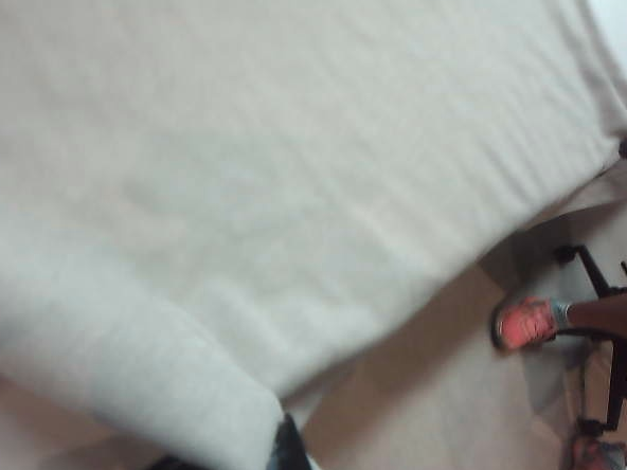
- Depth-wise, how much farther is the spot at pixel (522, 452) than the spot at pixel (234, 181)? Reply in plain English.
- Approximately 116.9 cm.
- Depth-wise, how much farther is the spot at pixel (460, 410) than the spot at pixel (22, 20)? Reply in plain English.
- Approximately 108.7 cm.
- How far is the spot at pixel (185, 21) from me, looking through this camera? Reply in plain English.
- The camera is 16.2 cm from the spot at pixel (185, 21).
